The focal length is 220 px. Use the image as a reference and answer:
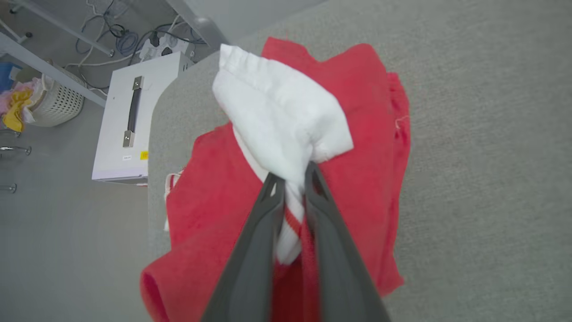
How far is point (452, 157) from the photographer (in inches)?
6.19

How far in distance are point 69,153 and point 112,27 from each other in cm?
60.4

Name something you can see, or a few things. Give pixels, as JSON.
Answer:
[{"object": "white sleeve", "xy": [277, 112]}, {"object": "crumpled red garment", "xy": [362, 112]}]

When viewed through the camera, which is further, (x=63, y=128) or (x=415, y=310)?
(x=63, y=128)

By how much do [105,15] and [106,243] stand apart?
1088mm

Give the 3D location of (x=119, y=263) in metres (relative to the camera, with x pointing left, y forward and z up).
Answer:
(0.561, 0.716, -0.374)

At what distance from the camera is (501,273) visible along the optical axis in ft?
0.443

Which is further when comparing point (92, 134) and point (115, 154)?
point (92, 134)

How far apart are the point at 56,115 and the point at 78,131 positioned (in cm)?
9.4

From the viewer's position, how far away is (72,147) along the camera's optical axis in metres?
0.900

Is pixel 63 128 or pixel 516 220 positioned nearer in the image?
pixel 516 220

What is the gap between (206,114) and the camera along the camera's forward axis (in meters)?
0.252

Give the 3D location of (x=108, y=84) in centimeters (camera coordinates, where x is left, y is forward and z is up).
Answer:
(75.9, 91.3, 29.9)

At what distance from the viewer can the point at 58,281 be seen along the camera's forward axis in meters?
0.788

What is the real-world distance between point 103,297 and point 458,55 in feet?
3.593

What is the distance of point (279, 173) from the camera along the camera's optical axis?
93 mm

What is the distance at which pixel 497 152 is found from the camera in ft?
0.489

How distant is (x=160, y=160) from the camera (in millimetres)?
271
